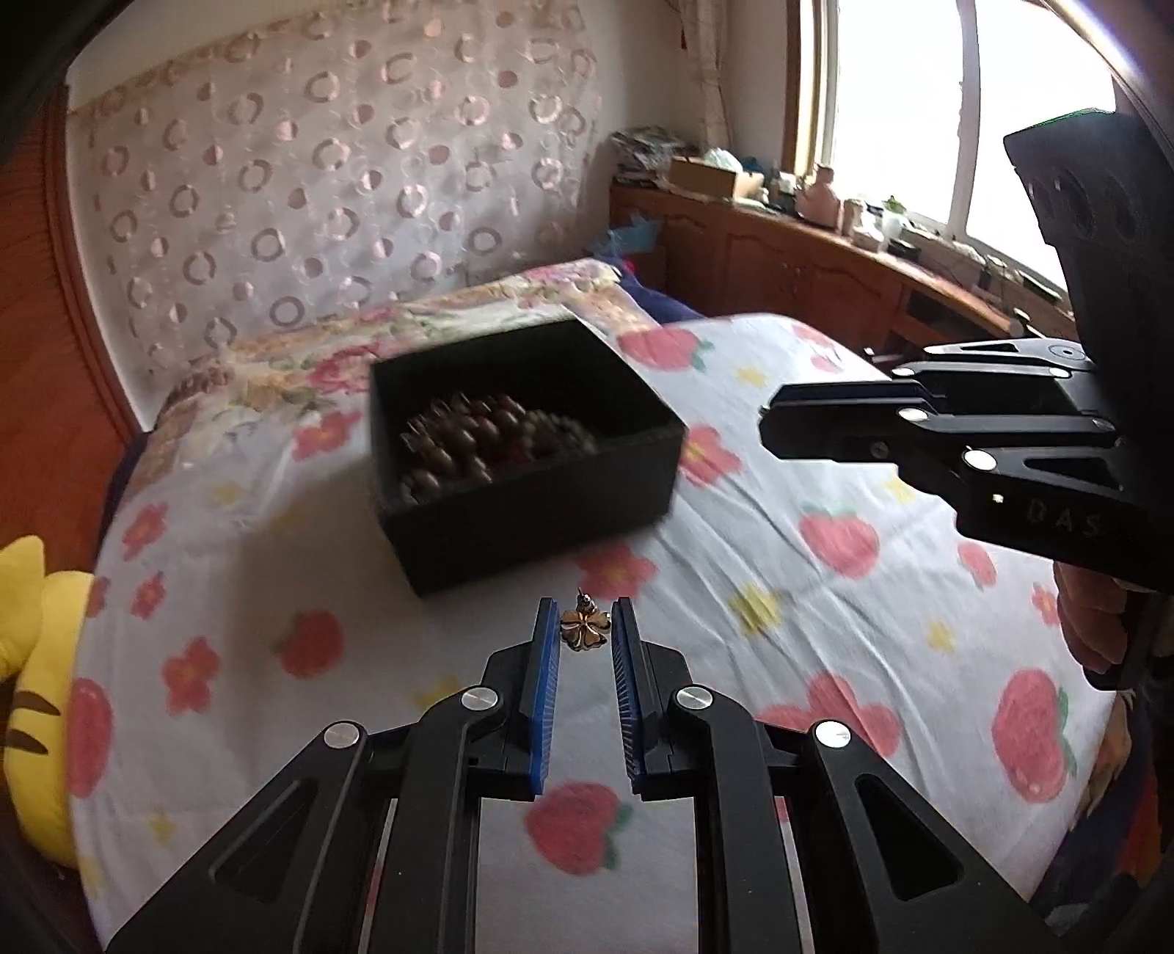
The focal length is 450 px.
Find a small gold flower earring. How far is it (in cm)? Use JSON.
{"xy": [584, 627], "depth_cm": 12.2}
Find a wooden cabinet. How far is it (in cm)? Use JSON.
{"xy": [807, 271], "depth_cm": 119.9}
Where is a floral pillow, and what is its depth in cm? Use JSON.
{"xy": [410, 329], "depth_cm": 103.6}
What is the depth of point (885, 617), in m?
0.18
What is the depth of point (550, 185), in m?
1.68
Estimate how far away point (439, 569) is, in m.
0.18
